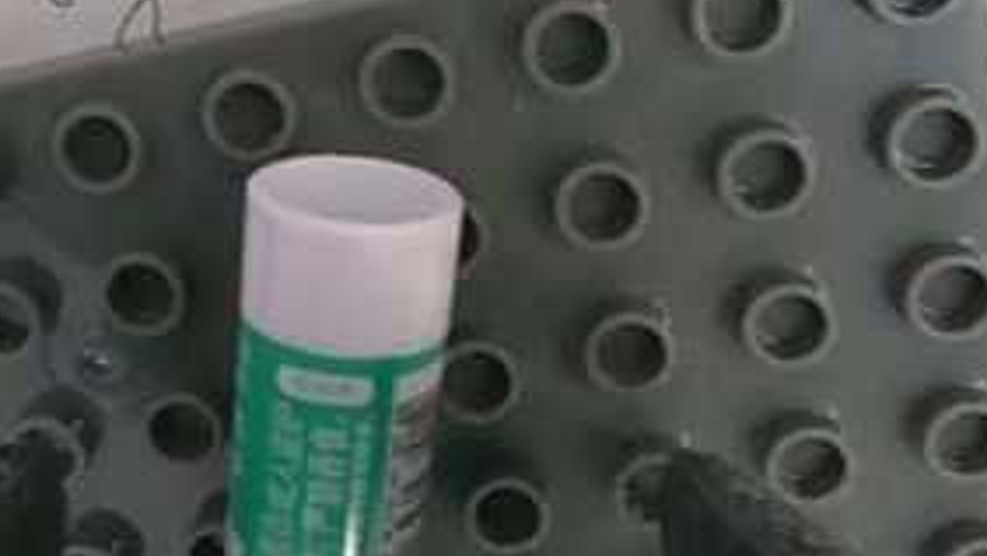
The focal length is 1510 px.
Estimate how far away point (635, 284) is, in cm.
15.5
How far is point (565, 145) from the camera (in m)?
0.15
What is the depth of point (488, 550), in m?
0.17
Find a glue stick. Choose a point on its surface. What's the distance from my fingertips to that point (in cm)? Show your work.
Where the fingertips would meet: pixel (348, 485), depth ≈ 14.9 cm
Glue stick: pixel (348, 229), depth ≈ 12.4 cm
Forward = object depth - fingertip depth = 12.4 - 14.9 = -2.5 cm
Right of the fingertips ≈ 0.0 cm
Down from the fingertips ≈ -2.4 cm
Distance = sqrt(forward^2 + right^2 + down^2) = sqrt((-2.5)^2 + 0.0^2 + (-2.4)^2) = 3.5 cm
